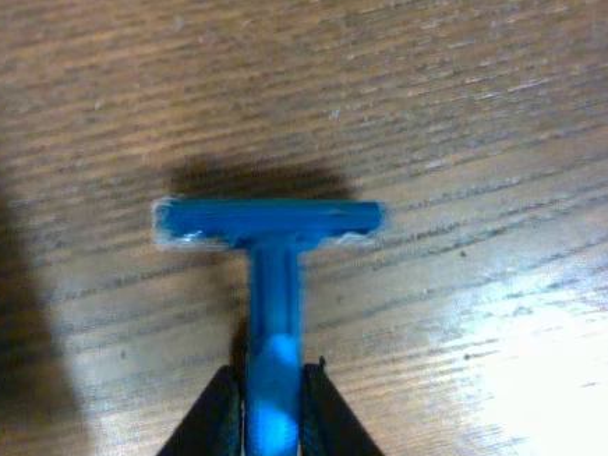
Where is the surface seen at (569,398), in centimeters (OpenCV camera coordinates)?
(6.5, 4.1, 11.4)

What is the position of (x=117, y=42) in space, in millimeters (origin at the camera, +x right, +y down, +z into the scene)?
(-33, -33, 79)

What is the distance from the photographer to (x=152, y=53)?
8.0cm

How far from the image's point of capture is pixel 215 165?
0.087 metres

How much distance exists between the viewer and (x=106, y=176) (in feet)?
0.276

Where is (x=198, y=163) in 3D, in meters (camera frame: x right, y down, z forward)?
(-0.020, -0.012, 0.086)

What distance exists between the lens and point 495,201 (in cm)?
9.8

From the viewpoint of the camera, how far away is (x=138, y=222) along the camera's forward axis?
0.087 metres

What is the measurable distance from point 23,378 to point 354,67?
9.3 centimetres

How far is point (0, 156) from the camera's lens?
0.263 ft

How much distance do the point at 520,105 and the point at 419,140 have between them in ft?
0.072

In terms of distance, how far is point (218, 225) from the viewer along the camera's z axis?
0.273 feet

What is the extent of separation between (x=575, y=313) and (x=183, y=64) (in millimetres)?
101

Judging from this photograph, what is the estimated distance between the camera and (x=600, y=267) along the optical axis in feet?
0.347

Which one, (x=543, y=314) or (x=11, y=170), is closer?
(x=11, y=170)

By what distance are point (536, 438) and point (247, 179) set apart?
3.79 inches

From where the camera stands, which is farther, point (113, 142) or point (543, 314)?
point (543, 314)

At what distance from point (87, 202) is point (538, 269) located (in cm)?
9.7

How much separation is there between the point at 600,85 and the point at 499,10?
0.088 ft

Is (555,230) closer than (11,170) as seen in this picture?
No

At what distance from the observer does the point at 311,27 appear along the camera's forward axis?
0.275 feet
